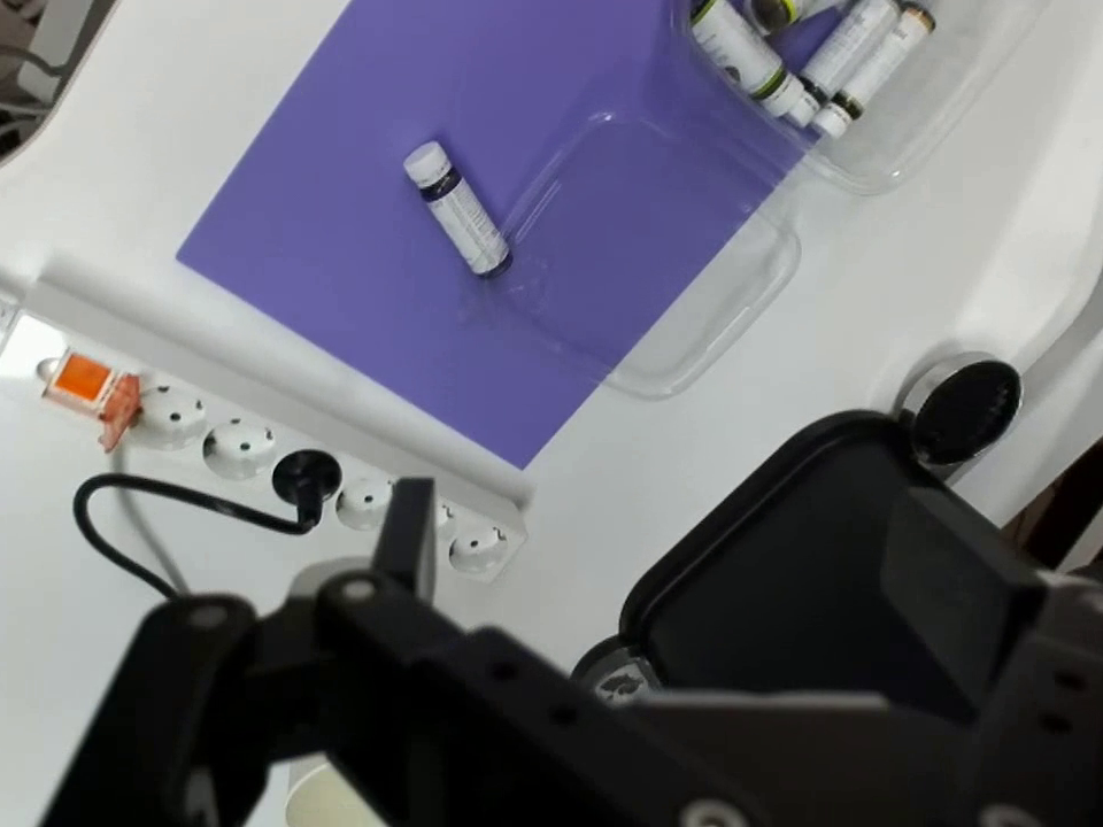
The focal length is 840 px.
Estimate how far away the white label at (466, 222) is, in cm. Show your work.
Actual size ≈ 4.8 cm
Edges: (447, 194), (496, 267)
Size in the image = sqrt((496 - 447)^2 + (267 - 194)^2) = 88 px
Depth = focal length * actual size / size in the image = 840 * 4.8 / 88 = 45.8 cm
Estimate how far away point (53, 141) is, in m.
0.404
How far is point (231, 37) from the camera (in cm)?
40.1
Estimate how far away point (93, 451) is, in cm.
48.3
